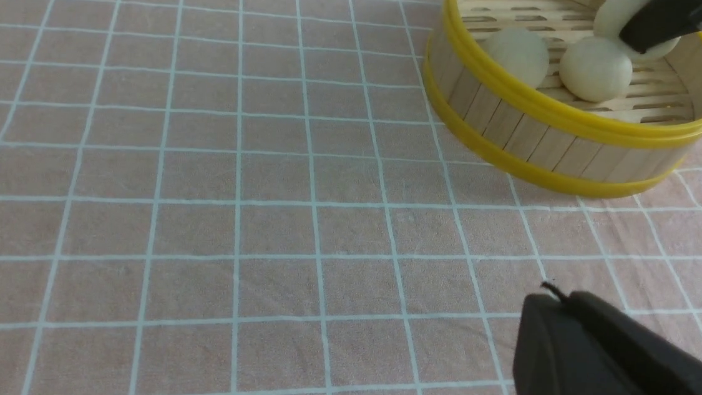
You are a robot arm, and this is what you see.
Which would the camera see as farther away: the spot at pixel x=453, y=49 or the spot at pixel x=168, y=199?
the spot at pixel x=453, y=49
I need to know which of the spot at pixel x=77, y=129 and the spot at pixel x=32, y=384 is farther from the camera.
the spot at pixel x=77, y=129
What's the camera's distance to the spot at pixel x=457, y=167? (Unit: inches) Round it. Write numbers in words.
sixteen inches
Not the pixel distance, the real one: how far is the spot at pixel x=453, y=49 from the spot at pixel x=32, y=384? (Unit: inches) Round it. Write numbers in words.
thirteen inches
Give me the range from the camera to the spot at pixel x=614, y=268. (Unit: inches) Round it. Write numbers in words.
fifteen inches
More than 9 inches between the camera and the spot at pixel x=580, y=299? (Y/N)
N
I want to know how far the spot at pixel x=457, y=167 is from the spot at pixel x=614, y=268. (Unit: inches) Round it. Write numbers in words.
five inches
